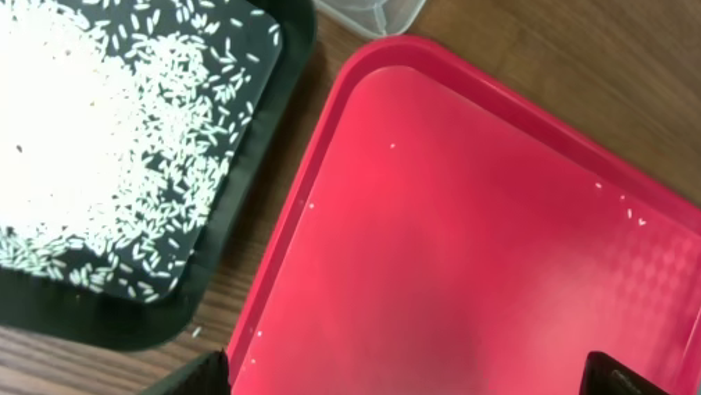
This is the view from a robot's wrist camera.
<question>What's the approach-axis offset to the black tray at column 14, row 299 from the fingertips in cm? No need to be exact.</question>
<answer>9 cm.</answer>
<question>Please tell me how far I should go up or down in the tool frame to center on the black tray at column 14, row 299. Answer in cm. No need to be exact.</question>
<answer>5 cm down.</answer>
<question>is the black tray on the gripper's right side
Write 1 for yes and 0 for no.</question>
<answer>0</answer>
